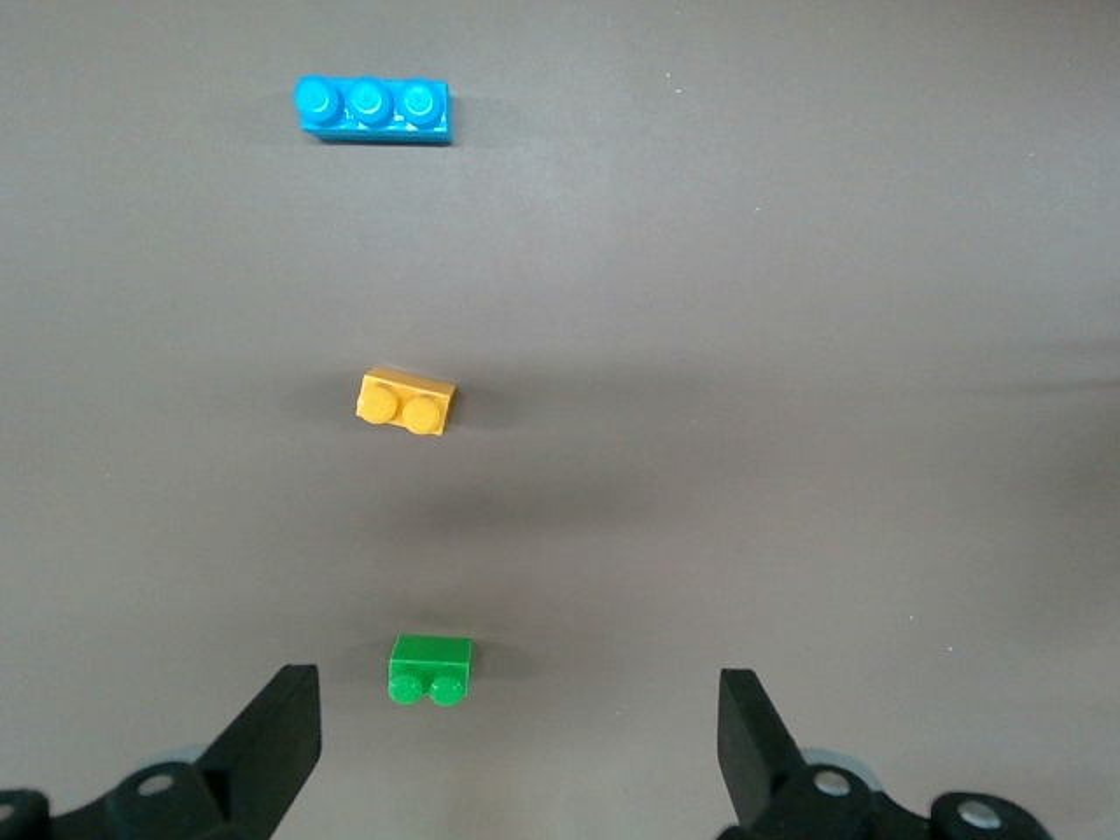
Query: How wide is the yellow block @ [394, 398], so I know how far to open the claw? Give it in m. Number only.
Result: 0.040
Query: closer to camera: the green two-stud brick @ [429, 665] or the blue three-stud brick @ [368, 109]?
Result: blue three-stud brick
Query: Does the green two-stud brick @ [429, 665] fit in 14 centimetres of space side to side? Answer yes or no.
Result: Yes
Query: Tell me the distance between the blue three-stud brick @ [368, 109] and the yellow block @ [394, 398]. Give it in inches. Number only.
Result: 7.4
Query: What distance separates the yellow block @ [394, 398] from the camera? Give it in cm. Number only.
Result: 47.3
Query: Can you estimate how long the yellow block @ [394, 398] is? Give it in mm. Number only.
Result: 60
